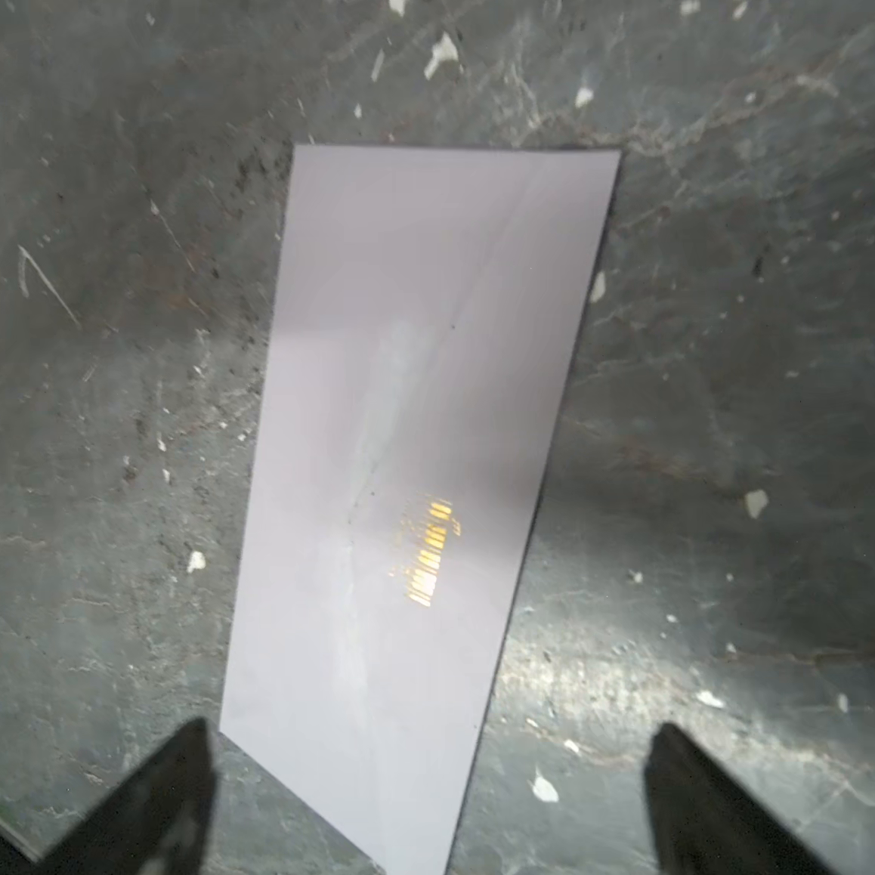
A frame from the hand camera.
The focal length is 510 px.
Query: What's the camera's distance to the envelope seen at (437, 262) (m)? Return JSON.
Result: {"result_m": 0.152}
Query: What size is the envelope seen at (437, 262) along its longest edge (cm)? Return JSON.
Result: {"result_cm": 22.1}
